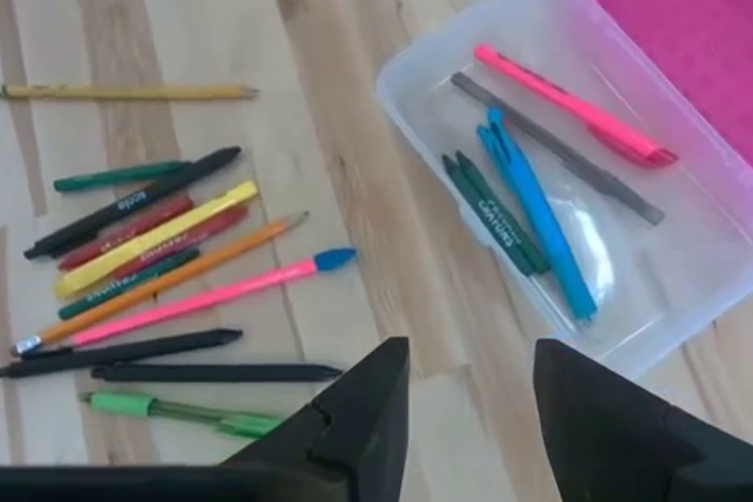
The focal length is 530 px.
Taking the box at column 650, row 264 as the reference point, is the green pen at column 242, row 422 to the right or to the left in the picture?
left
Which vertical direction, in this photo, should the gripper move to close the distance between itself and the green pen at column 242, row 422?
down
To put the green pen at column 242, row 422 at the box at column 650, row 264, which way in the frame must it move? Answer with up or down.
up
